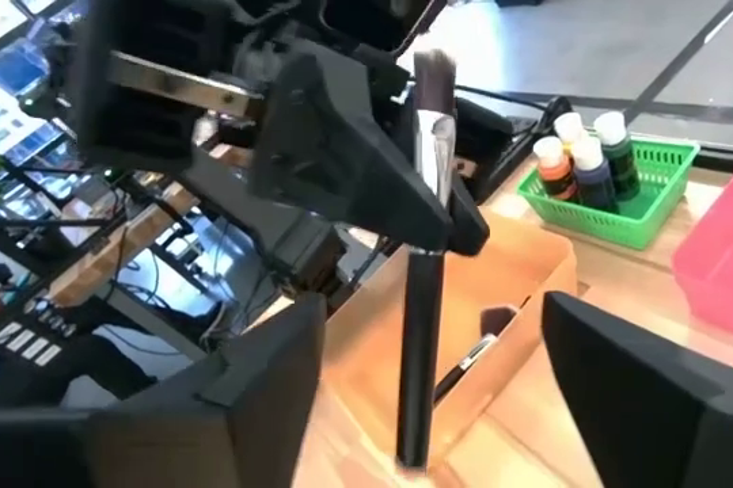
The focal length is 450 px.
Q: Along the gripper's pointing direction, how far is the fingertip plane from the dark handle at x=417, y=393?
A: approximately 1.3 cm
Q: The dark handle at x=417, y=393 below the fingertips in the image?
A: yes
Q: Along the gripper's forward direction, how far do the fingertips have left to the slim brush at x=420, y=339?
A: approximately 1.9 cm
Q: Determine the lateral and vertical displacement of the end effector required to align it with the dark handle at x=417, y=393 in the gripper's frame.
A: left 0.6 cm, then down 3.5 cm
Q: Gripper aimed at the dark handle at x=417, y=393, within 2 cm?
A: no
